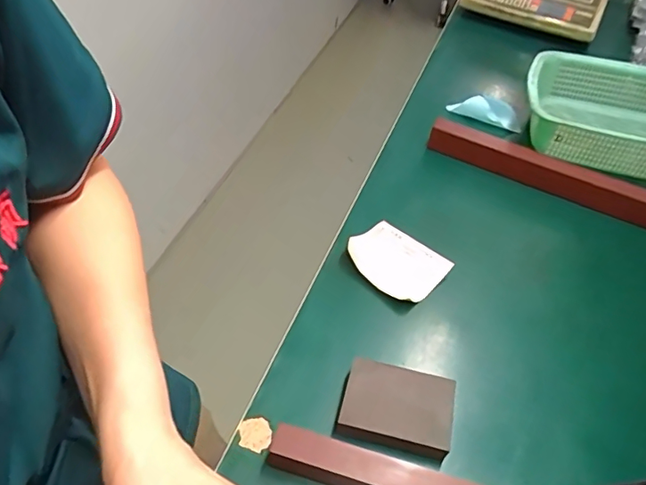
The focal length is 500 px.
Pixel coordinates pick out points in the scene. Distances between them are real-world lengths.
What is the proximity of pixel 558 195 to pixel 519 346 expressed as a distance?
0.837ft

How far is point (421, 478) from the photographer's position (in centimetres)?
38.3

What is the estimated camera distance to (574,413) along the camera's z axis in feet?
1.60

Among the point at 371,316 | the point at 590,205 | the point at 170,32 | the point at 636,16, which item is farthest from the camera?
the point at 170,32

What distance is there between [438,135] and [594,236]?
25.1cm

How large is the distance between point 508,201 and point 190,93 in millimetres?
1352

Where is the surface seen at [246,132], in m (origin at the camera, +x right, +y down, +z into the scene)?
(-0.260, -0.372, 1.734)

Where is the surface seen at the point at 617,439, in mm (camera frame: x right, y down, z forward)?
(288, 193, 472)

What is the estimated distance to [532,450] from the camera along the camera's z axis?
46.6cm

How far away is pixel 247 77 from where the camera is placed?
5.491ft

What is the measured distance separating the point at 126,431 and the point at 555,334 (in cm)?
47.5

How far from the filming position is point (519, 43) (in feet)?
3.20

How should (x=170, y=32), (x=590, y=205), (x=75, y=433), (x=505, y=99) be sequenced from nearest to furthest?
(x=75, y=433)
(x=590, y=205)
(x=505, y=99)
(x=170, y=32)

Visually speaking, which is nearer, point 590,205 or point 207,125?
point 590,205

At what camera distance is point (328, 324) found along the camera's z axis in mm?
542

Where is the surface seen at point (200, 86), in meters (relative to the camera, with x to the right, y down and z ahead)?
(-0.415, -0.530, 1.746)

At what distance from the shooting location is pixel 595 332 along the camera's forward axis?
21.53 inches

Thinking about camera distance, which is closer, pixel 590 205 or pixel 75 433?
pixel 75 433

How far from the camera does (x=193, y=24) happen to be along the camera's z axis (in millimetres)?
1693

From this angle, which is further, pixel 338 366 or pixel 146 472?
pixel 338 366

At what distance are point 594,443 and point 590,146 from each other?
0.39 metres

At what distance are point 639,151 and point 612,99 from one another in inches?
7.10

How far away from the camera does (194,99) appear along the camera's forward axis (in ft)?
5.77
